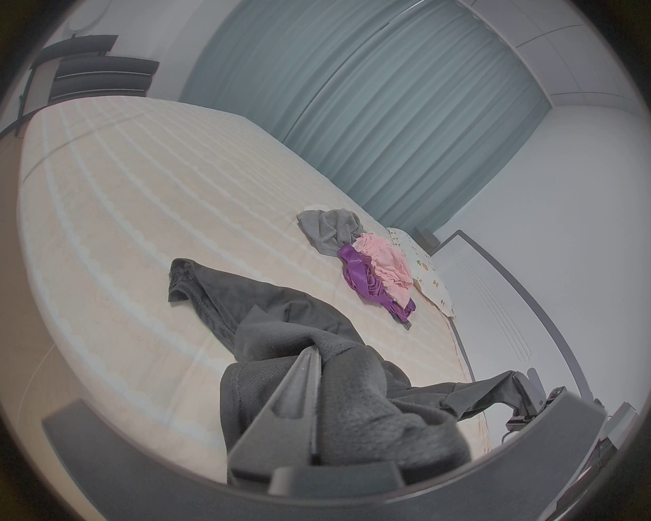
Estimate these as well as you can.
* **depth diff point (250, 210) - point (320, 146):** -103.4cm
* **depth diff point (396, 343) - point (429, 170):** -92.9cm
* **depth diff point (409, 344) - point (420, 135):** -75.2cm
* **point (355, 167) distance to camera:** 145.6cm
